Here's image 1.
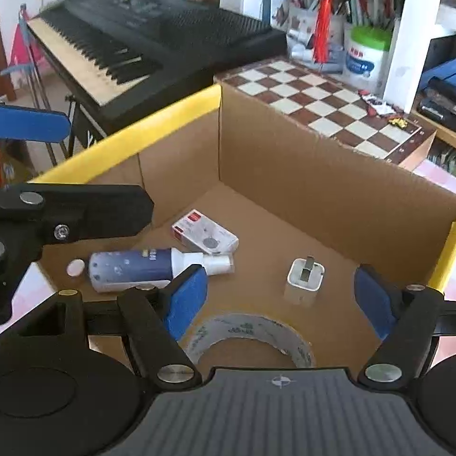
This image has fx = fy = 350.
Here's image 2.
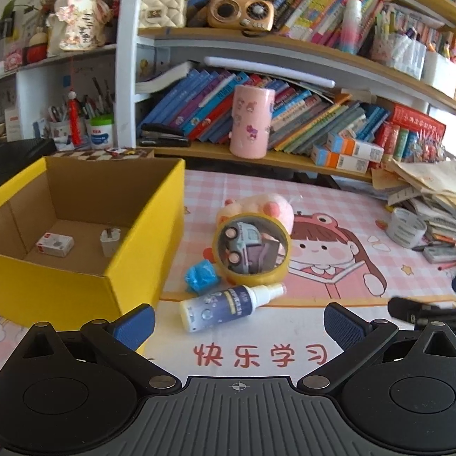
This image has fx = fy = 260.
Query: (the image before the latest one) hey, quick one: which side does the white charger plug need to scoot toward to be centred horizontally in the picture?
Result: left
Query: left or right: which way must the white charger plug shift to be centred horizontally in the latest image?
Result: right
